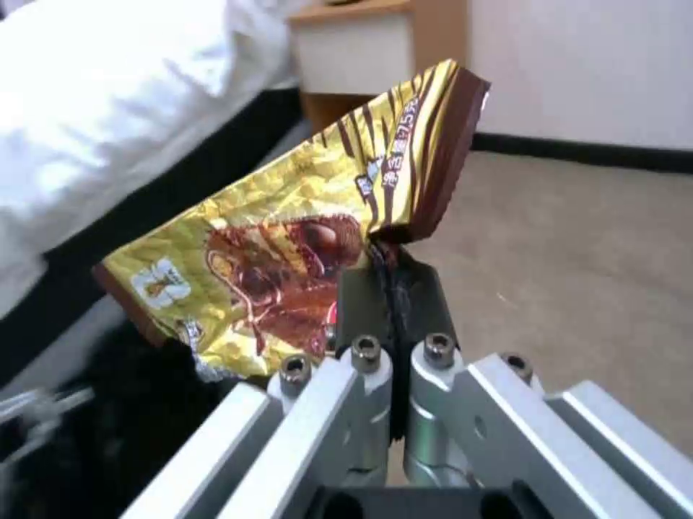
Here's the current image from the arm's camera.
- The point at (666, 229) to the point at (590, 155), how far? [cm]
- roughly 26.1 cm
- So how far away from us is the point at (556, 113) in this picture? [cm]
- roughly 99.7 cm
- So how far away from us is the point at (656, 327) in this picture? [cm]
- roughly 66.2 cm
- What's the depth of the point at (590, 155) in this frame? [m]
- roughly 0.990 m
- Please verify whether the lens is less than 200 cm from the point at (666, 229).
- yep
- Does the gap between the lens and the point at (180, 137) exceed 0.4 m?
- yep
